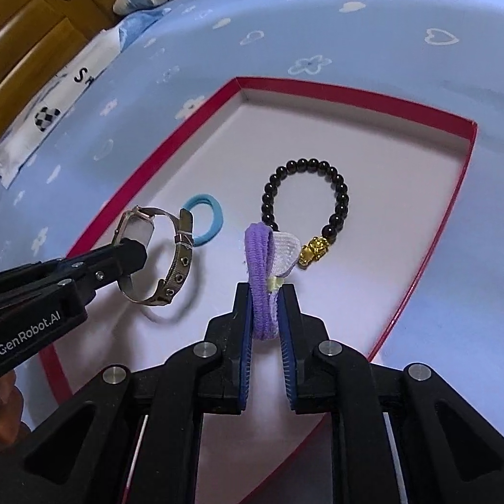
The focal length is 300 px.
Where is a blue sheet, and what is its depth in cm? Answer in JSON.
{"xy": [340, 21], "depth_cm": 29.4}
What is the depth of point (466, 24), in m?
0.210
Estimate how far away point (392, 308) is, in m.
0.126
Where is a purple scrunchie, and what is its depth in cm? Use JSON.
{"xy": [259, 242], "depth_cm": 12.7}
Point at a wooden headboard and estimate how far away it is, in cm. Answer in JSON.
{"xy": [43, 15], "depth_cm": 71.5}
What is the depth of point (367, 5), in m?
0.298
